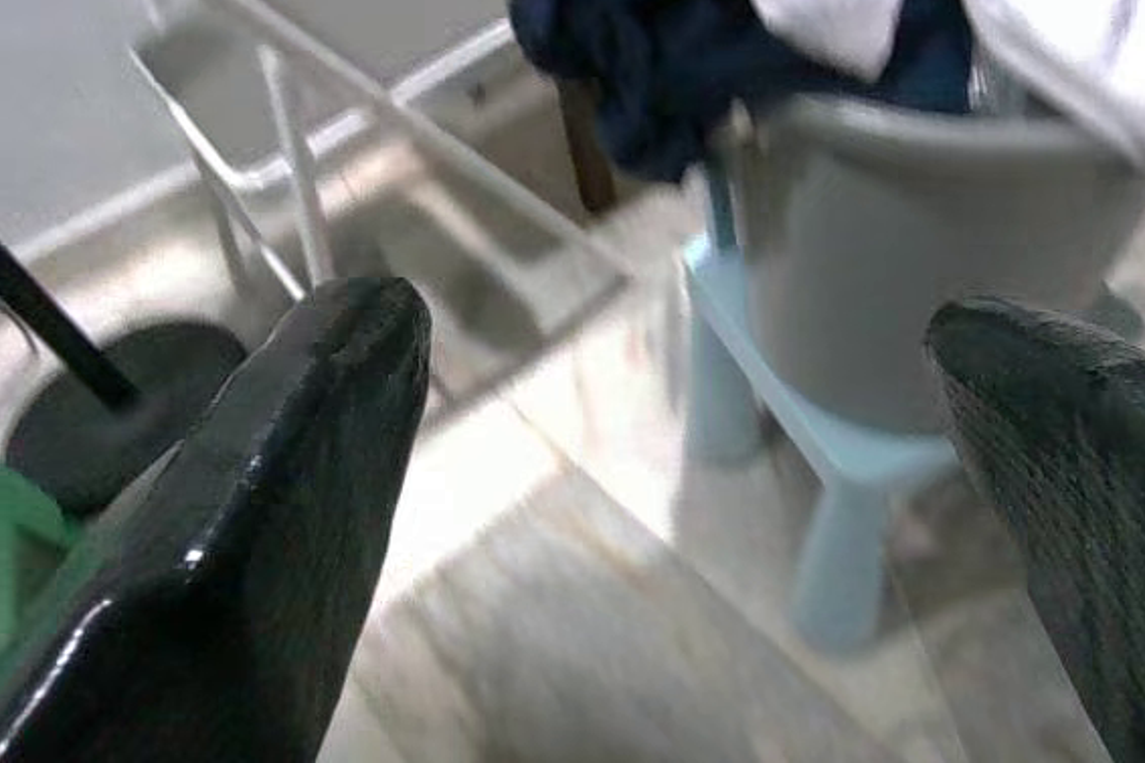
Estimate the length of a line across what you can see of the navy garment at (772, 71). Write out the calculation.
Physical size: about 26.2 cm
Opposite edges: (512, 18), (966, 112)
Size in pixels = sqrt((966 - 512)^2 + (112 - 18)^2) = 464 px
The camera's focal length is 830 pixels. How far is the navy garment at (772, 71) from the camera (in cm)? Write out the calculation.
Distance from the camera = focal length * physical size / size in pixels = 830 * 26.2 / 464 = 46.9 cm
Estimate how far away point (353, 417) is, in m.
0.074
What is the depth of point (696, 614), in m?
0.869
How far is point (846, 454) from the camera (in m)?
0.651
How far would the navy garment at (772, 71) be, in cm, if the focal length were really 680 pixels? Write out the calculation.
Distance from the camera = focal length * physical size / size in pixels = 680 * 26.2 / 464 = 38.4 cm
